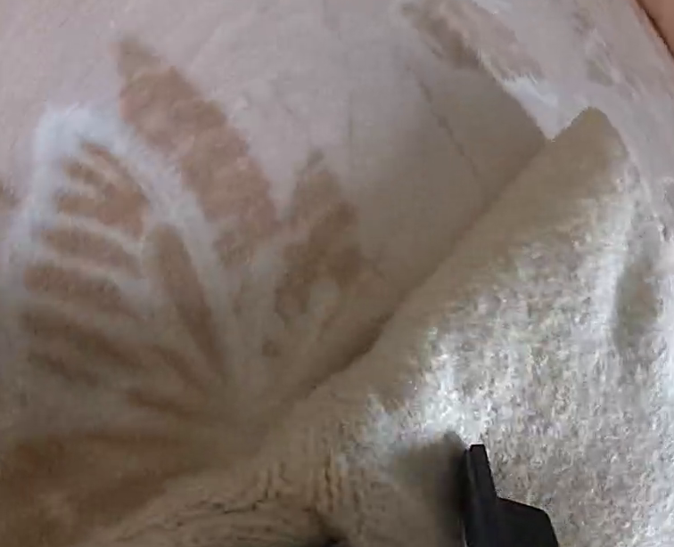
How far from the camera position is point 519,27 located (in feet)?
0.927

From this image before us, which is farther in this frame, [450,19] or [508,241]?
[450,19]

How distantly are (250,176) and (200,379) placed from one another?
5.6cm

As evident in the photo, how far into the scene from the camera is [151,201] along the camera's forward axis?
0.412 ft

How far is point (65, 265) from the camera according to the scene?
109mm

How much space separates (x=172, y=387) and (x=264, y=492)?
3.7cm

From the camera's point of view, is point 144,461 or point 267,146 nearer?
point 144,461

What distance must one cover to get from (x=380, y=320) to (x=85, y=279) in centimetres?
8.1

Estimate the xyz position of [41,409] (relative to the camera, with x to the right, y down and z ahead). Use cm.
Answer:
(-6.0, 2.5, 9.7)

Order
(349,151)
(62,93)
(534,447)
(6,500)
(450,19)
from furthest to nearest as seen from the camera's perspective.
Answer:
(450,19)
(349,151)
(534,447)
(62,93)
(6,500)

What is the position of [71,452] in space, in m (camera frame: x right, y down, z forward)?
(-0.054, 0.034, 0.097)

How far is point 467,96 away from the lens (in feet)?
0.721

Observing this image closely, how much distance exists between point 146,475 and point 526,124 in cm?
22.0

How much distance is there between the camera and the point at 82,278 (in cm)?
11.0

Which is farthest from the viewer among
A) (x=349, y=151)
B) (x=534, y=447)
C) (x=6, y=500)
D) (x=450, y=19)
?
(x=450, y=19)

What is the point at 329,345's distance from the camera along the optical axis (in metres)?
0.142

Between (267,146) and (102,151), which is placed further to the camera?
(267,146)

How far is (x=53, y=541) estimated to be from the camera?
0.283ft

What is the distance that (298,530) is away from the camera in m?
0.087

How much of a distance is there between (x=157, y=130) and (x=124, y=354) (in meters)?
0.057

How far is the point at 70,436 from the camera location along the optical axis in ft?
0.322

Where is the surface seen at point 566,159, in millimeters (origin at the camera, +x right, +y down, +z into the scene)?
(88, -46, 198)
